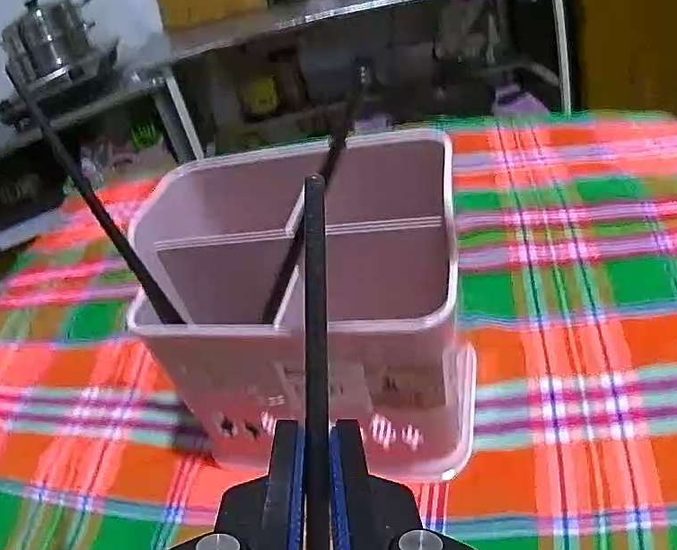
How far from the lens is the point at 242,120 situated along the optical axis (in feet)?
5.291

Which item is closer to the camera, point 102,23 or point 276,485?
point 276,485

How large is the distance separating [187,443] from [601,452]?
23.5cm

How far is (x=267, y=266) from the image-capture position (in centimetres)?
25.6

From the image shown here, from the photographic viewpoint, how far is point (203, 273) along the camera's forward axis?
263mm

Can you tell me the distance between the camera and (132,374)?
14.46 inches

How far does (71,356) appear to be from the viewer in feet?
1.304

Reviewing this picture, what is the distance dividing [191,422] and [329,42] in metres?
1.454

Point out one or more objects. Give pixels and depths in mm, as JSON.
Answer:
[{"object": "steel counter", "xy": [357, 0], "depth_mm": 1245}, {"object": "pink divided basket", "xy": [377, 327], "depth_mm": 205}]

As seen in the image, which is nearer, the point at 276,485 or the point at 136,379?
the point at 276,485

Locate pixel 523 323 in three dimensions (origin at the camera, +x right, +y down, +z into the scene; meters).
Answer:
(0.114, 0.029, 0.328)

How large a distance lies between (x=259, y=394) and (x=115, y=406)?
0.509 feet

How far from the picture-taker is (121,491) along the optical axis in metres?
0.294

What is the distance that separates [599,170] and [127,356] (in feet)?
1.354

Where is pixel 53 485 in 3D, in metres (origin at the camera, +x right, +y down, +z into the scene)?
(-0.182, 0.135, 0.303)

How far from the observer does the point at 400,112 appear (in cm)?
152.2

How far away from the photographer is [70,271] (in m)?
0.500

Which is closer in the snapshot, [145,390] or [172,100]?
[145,390]
